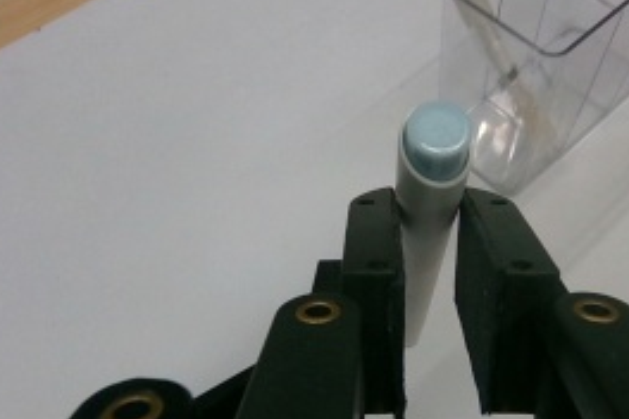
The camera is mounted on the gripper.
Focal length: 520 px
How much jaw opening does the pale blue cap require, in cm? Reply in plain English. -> Measured across, the pale blue cap comes to 1.3 cm.
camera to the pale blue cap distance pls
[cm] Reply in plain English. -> The pale blue cap has a depth from the camera of 9.9 cm.
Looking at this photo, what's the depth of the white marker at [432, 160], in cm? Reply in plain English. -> The camera is separated from the white marker at [432, 160] by 9.8 cm.
